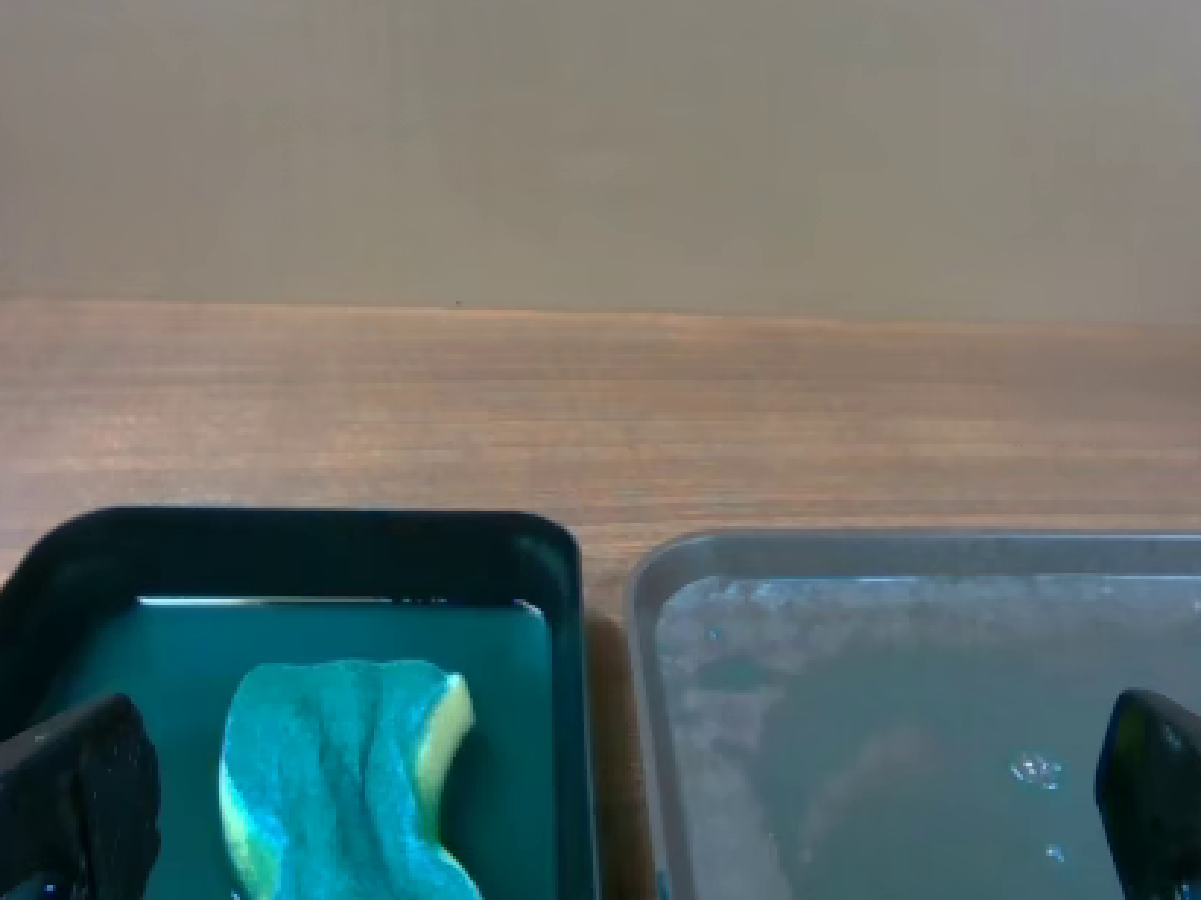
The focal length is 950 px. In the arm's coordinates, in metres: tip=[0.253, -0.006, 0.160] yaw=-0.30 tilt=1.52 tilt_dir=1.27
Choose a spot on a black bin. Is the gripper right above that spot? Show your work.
Black bin: at (106, 559)
Going straight down, the gripper lands: below the image
Error right in the image ≈ -0.179 m
Error up in the image ≈ 0.202 m
Image right, in the arm's axes = (cos(yaw), sin(yaw)) = (cos(-0.30), sin(-0.30)) = (0.955, -0.296)
Image up, in the arm's axes = (-sin(yaw), cos(yaw)) = (0.296, 0.955)
Move = error right × image right + error up × image up = -0.179 × (0.955, -0.296) + 0.202 × (0.296, 0.955) = (-0.111, 0.246) m
Target = tip + move = (0.253, -0.006) + (-0.111, 0.246) = (0.142, 0.240) m
Length of the move = √((-0.111)² + 0.246²) = 0.270 m
Lined up (within 0.02 m)? 0.270 ≥ 0.02, so no
